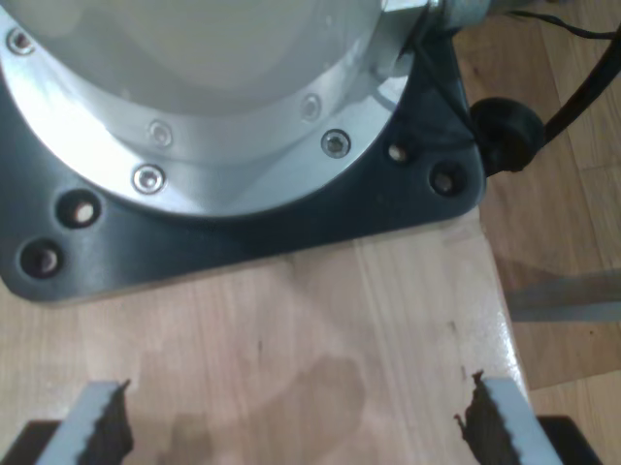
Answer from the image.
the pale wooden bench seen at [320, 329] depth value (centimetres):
18.0
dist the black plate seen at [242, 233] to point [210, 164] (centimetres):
2.4
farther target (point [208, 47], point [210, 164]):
point [210, 164]
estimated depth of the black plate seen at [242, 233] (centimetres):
17.6
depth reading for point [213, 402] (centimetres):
17.4
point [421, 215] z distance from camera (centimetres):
18.1
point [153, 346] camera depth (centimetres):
17.5
